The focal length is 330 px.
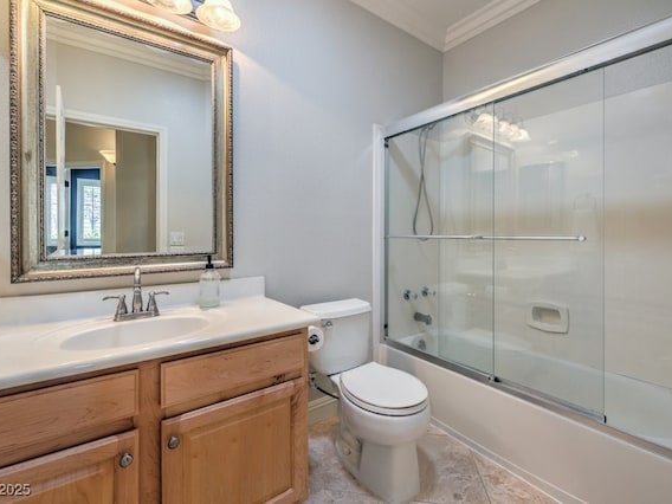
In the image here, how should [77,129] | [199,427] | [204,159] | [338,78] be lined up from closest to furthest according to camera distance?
[199,427] → [77,129] → [204,159] → [338,78]

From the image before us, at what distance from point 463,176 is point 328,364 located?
1.62 meters

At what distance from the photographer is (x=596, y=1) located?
1.80 meters

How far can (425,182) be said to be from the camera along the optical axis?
8.00ft

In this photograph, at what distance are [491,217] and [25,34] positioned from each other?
251cm

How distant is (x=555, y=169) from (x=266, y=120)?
1.77 metres

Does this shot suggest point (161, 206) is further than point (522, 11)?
No

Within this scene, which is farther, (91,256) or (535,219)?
(535,219)

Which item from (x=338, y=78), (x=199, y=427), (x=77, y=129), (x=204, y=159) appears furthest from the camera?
(x=338, y=78)

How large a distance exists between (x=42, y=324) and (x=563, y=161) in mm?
2709

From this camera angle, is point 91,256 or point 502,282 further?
point 502,282

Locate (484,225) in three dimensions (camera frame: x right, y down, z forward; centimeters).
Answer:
(106, -19, 235)

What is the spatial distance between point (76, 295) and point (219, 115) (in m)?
0.98

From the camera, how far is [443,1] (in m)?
2.14

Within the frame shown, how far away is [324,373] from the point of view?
1749 millimetres

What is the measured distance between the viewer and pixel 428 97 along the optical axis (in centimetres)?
251

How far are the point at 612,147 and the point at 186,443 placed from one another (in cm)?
243

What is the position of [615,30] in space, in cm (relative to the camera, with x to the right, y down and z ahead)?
(149, -118, 175)

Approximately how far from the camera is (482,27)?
230cm

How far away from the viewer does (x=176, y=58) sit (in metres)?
1.53

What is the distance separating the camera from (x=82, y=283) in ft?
4.39

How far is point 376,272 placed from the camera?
7.32 ft

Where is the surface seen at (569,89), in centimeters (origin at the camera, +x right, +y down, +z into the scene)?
(134, -93, 188)
